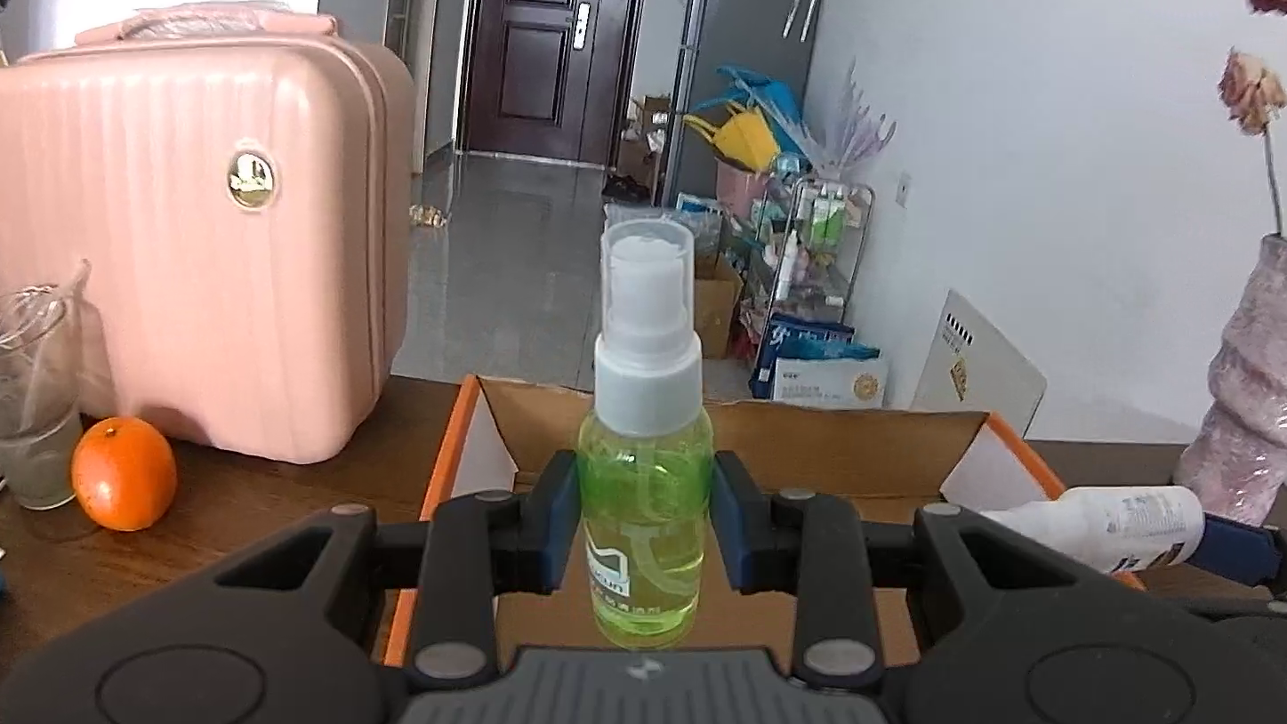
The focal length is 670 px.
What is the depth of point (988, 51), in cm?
128.5
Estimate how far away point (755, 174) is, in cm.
239.1
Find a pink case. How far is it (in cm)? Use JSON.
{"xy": [248, 330], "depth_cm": 29.9}
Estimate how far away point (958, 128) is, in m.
1.43
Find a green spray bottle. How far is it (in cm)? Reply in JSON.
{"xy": [648, 442], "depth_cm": 12.6}
